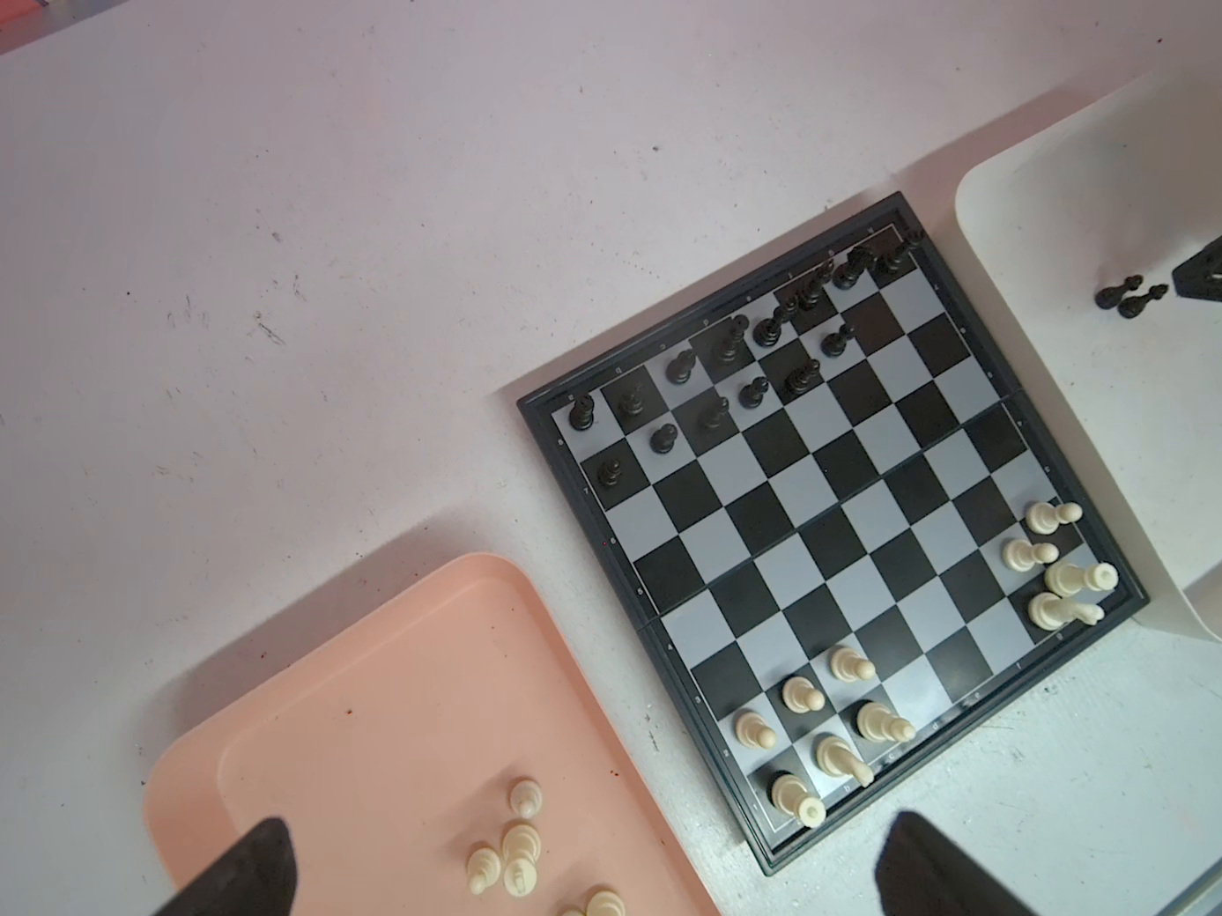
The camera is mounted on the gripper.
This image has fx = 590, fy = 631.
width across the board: 245 millimeters
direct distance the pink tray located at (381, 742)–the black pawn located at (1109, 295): 476 millimeters
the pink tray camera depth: 293 millimeters
